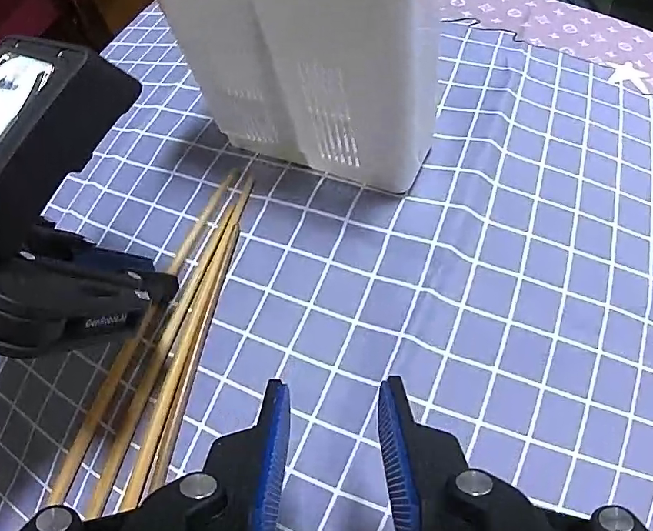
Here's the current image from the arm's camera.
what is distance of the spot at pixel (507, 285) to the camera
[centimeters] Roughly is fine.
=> 24 cm.
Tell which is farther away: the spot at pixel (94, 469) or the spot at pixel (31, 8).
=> The spot at pixel (31, 8).
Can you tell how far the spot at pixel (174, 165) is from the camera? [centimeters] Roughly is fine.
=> 32 cm.
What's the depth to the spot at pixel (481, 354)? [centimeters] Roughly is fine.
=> 23 cm.
